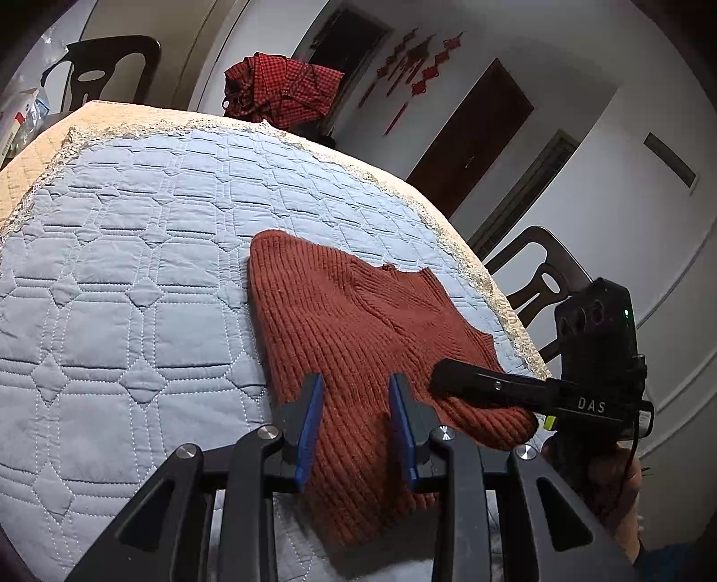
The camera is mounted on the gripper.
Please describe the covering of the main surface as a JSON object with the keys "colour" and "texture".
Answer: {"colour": "light blue", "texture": "quilted"}
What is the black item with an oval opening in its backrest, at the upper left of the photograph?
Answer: A chair.
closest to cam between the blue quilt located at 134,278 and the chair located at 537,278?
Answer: The blue quilt.
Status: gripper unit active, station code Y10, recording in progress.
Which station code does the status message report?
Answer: Y10
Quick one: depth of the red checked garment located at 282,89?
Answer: 0.794 m.
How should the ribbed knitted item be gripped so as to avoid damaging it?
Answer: Gently, without snagging the knit.
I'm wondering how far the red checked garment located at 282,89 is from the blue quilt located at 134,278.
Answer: 1.065 m.
